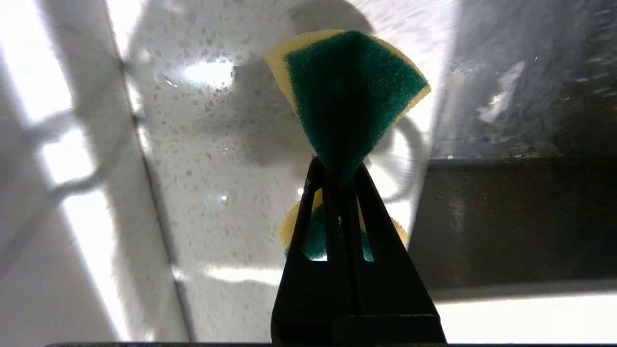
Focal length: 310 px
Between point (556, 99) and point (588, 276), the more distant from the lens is point (556, 99).
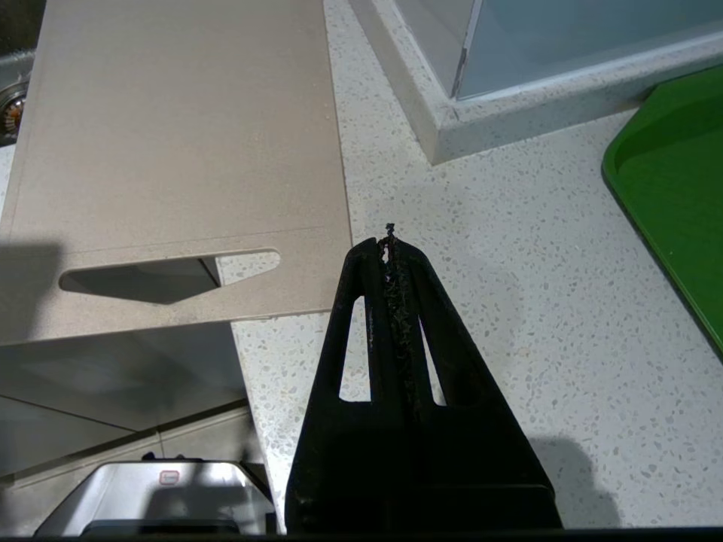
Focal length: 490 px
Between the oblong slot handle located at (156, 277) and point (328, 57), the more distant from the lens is point (328, 57).
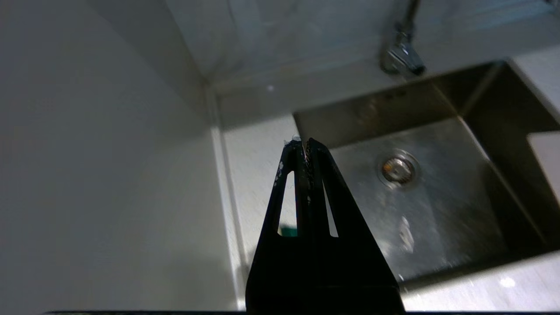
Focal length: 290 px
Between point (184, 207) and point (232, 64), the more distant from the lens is point (232, 64).
